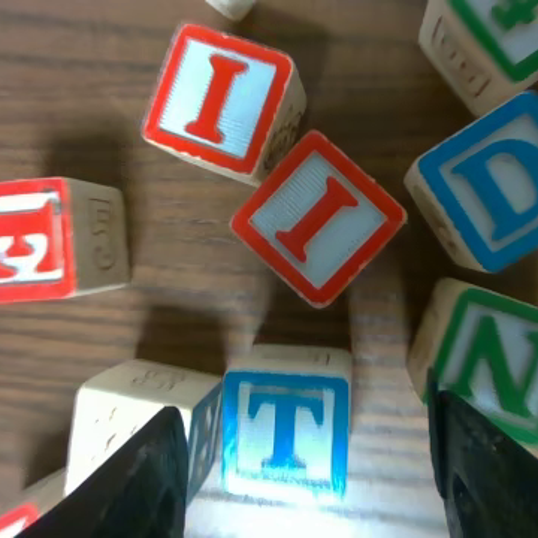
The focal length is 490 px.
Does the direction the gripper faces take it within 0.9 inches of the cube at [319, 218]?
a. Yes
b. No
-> b
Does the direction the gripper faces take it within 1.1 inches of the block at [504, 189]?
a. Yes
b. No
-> b
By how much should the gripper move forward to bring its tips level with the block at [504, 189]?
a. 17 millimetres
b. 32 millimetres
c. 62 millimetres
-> b
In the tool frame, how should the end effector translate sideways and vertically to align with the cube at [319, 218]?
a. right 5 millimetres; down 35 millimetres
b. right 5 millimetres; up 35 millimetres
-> b
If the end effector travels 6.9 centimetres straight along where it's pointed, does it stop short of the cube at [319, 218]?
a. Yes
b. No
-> b
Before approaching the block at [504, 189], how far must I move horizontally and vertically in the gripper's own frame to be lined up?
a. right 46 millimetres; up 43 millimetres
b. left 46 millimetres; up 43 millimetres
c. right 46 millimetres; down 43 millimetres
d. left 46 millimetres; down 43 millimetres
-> a
